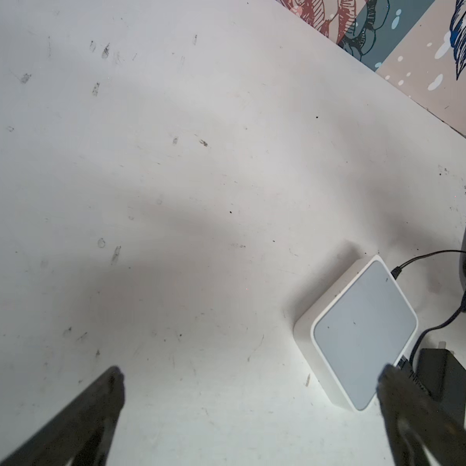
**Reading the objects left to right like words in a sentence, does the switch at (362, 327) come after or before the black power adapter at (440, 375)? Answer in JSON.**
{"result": "before"}

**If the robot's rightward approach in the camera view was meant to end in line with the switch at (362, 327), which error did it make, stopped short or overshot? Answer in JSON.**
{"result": "stopped short"}

